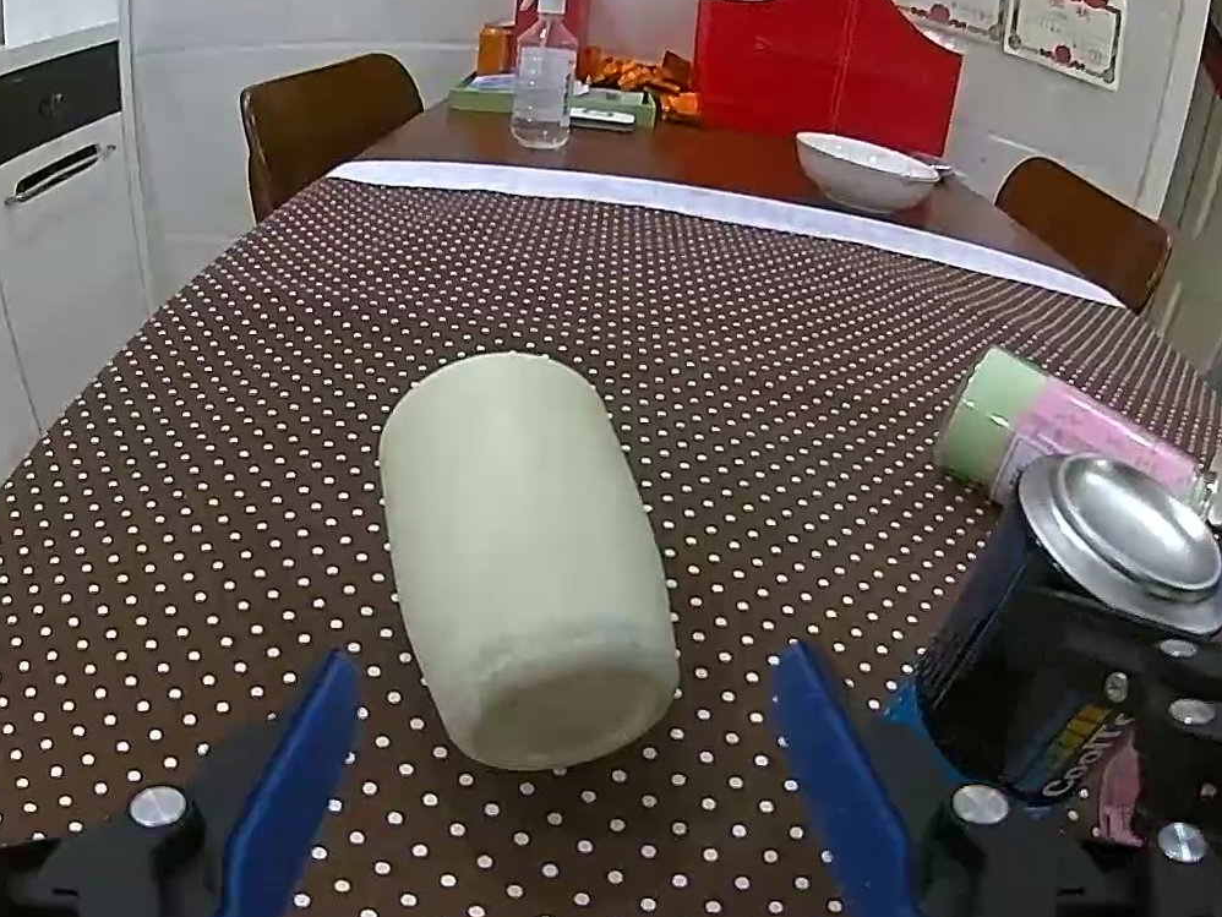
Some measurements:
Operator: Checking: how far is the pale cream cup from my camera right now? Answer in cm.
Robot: ~18.2 centimeters
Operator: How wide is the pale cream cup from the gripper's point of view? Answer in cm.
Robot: ~7.1 centimeters
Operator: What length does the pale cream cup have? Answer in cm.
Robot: ~12.4 centimeters
